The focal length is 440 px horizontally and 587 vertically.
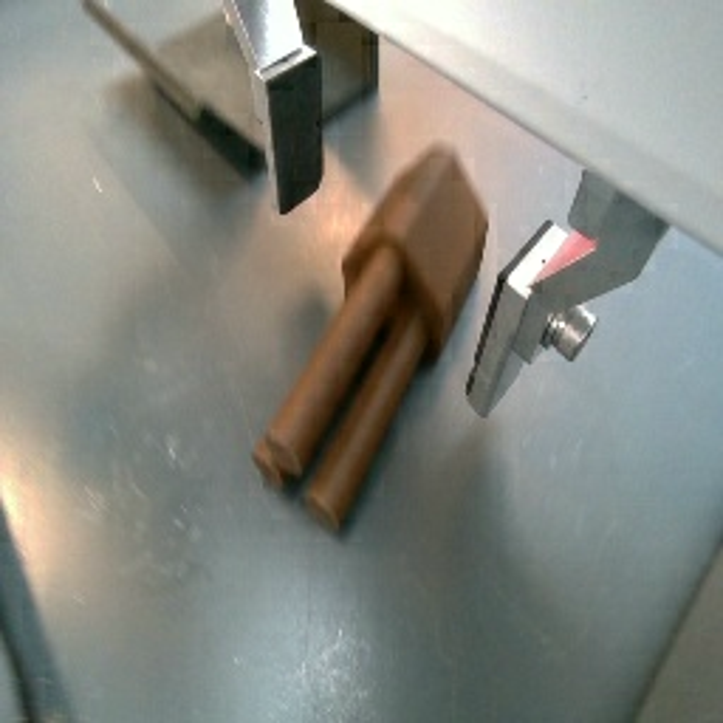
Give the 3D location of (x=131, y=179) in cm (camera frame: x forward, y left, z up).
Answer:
(22.0, 11.1, 6.9)

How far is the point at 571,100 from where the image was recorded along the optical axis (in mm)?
65

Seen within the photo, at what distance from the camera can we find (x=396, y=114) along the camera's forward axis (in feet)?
0.769

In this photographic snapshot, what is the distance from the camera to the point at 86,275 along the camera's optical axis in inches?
7.47

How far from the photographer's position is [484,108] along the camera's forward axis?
234mm

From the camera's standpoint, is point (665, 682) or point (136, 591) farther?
point (136, 591)

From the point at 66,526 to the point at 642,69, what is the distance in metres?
0.166

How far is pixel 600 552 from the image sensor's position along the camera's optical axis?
12.7 cm

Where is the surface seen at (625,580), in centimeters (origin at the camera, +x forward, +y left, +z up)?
(12.3, -7.7, -4.6)

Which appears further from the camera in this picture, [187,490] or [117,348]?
[117,348]

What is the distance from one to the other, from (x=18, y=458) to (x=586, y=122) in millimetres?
179

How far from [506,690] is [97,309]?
179mm

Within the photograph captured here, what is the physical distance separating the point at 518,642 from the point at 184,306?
148 mm

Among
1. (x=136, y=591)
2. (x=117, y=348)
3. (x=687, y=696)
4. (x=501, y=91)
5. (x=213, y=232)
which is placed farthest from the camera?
(x=213, y=232)

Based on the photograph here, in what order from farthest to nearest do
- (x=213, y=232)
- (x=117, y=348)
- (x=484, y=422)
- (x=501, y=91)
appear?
(x=213, y=232) → (x=117, y=348) → (x=484, y=422) → (x=501, y=91)

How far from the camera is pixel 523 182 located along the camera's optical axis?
205 mm

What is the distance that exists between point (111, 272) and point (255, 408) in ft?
0.290

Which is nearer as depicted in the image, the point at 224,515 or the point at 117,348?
the point at 224,515

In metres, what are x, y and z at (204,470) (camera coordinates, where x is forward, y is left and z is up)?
(0.145, 0.049, -0.026)

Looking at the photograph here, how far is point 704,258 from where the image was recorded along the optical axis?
17.8 cm

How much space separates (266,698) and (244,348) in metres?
0.090

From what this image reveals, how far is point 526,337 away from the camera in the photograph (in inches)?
4.20

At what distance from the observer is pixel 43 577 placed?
0.431ft
